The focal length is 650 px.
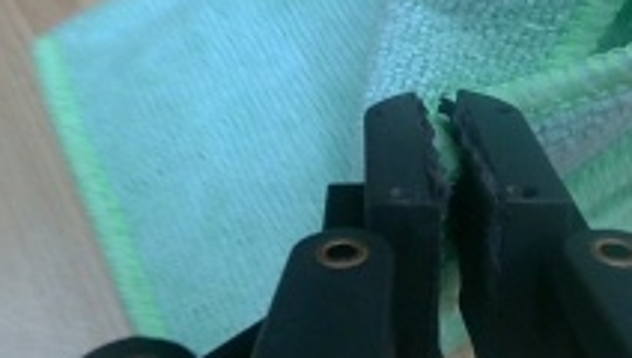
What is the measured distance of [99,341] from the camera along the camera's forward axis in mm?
150

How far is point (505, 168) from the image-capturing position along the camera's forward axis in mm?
78

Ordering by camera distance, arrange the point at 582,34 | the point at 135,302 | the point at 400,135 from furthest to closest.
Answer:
the point at 135,302
the point at 582,34
the point at 400,135

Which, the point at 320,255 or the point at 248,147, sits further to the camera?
the point at 248,147

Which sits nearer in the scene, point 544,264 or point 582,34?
point 544,264

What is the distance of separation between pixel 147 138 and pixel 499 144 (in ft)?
0.354

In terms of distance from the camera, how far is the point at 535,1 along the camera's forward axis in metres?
0.108

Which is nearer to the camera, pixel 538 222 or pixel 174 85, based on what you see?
pixel 538 222

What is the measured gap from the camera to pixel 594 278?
0.064m

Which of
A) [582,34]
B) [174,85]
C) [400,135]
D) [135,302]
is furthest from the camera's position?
[174,85]

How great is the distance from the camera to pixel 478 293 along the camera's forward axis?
81 millimetres

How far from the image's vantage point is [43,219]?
6.51 inches

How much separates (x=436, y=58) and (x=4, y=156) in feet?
0.393

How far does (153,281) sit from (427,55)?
7.7 centimetres

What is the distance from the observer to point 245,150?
0.159 m

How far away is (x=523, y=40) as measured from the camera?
0.363 ft

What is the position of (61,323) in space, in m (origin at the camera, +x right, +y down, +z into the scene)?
(-0.056, 0.032, 0.155)

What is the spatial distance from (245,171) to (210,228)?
0.016 metres

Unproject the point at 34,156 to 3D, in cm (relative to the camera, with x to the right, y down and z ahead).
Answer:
(-7.1, -0.6, 17.3)

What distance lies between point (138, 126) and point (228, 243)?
45 mm

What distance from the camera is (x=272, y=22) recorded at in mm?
173

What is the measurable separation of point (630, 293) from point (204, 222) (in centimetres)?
10.5

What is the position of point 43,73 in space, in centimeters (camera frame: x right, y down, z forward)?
(-7.4, -2.9, 18.3)
